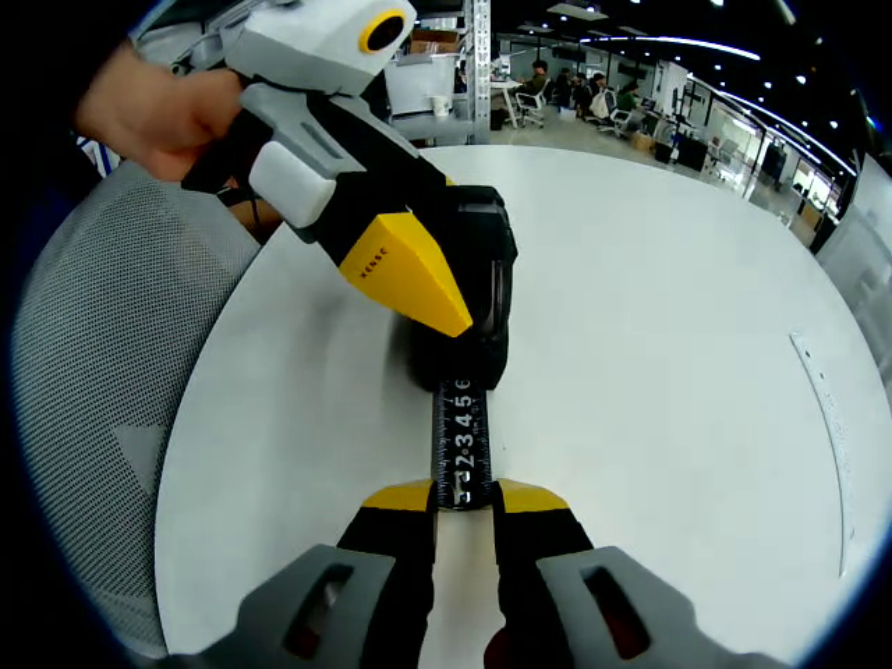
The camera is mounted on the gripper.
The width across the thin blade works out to 2.3 centimetres.
